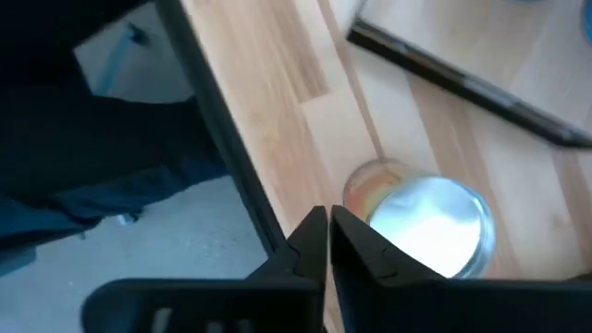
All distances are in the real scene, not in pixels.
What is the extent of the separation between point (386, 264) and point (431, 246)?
0.098 metres

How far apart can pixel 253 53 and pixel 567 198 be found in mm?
277

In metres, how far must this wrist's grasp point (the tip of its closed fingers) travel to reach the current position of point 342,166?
0.138

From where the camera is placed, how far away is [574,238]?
0.239 meters

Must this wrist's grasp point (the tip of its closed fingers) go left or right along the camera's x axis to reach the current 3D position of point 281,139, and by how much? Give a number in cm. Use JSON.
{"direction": "left", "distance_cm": 2.4}

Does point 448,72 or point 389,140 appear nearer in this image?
point 448,72

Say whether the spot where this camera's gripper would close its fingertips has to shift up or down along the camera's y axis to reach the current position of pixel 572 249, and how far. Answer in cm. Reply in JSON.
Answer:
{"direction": "down", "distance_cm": 4.7}

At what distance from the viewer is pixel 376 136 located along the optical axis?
0.240 m

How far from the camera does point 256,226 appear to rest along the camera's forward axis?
0.249m

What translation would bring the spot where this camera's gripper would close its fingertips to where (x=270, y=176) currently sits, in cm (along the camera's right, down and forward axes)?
(-3.3, -1.2, 13.7)

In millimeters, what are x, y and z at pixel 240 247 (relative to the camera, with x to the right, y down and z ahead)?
(-191, 258, 980)

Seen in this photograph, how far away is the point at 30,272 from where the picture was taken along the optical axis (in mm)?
1018

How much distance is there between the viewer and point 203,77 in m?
0.239

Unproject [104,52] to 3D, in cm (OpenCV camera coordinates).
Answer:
(-58.6, -35.2, 89.8)

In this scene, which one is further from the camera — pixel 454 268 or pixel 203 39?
pixel 203 39

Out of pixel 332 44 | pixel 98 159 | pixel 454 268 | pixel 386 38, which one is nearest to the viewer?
pixel 454 268

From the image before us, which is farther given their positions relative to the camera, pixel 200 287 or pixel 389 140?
pixel 389 140

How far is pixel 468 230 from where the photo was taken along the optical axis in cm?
14.7

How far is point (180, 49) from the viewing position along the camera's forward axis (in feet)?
0.784

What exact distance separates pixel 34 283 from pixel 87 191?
3.218 feet

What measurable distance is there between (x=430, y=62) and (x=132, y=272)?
1.126m

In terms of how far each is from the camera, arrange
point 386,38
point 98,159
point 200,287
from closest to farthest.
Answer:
point 200,287 → point 386,38 → point 98,159

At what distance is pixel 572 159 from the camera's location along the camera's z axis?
0.235 meters

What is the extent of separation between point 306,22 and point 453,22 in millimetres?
106

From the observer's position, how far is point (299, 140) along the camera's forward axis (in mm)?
243

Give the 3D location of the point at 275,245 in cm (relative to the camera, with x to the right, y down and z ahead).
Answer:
(-1.9, 6.4, 24.9)

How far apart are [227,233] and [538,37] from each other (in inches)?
36.49
